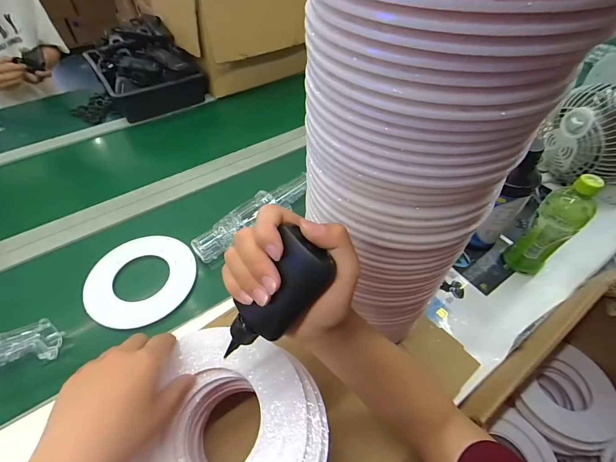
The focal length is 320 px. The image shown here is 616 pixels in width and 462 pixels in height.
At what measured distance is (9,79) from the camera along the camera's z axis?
0.95 meters

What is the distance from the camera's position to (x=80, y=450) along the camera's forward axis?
0.23 metres

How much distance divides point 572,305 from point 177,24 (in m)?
1.17

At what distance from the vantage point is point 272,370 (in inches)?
14.23

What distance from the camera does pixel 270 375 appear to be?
1.174ft

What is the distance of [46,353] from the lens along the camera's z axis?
0.48 metres

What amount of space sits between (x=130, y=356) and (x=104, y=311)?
12.88 inches

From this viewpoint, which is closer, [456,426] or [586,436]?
[456,426]

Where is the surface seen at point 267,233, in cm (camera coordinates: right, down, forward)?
(-3.0, 0.1, 23.6)

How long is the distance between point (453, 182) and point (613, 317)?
56.1 cm

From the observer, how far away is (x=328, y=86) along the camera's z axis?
233 millimetres

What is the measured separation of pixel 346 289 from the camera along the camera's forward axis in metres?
0.25

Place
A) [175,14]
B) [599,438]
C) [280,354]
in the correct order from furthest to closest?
[175,14] > [599,438] > [280,354]

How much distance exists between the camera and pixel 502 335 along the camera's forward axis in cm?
54.6

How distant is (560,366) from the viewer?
0.70 metres

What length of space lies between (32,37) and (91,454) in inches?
58.54

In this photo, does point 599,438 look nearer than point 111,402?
No

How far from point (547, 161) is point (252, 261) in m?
0.78

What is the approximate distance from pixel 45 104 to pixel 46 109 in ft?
0.04

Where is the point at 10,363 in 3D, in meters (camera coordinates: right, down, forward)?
(-0.462, 0.204, 0.487)

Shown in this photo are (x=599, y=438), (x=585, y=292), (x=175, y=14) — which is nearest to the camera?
(x=585, y=292)

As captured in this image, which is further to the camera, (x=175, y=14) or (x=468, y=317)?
(x=175, y=14)

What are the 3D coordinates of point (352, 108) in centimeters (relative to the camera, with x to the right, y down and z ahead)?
(3.1, -8.7, 22.9)
